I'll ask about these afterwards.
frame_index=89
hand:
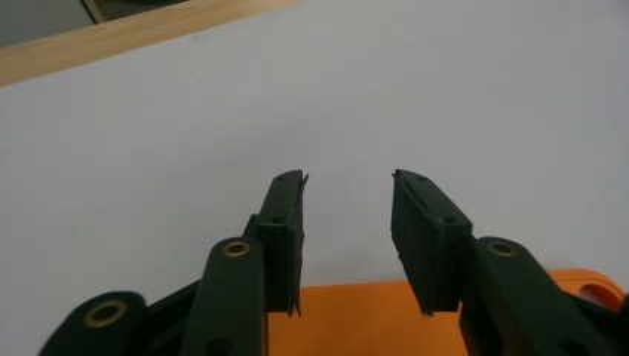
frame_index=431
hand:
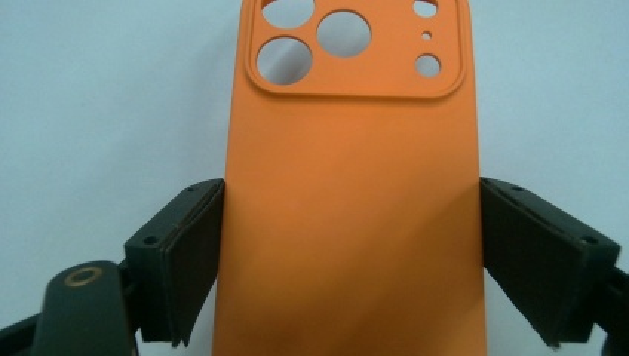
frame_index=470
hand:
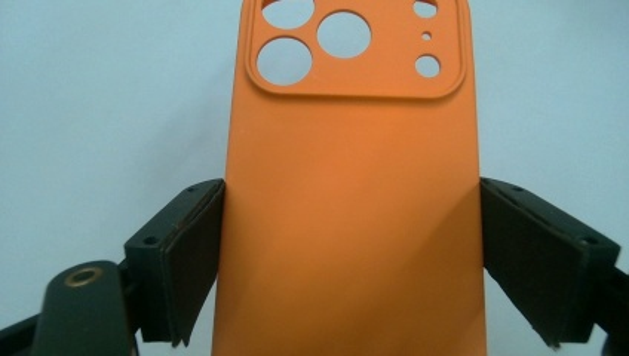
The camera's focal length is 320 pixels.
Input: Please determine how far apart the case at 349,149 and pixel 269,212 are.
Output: 2.7 cm.
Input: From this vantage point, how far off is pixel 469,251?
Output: 8.2 cm.
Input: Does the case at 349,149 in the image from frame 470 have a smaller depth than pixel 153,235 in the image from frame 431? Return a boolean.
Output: False
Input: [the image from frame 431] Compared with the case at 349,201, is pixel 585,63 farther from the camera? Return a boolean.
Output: True
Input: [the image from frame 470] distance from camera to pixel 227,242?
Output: 8.3 cm.
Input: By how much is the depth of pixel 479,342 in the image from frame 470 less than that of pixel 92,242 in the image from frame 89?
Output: 7.9 cm.
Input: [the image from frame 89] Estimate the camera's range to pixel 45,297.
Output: 14.3 cm.
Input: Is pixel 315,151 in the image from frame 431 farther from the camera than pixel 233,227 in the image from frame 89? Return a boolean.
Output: False
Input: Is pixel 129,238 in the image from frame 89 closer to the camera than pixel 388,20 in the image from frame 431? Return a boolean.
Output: False
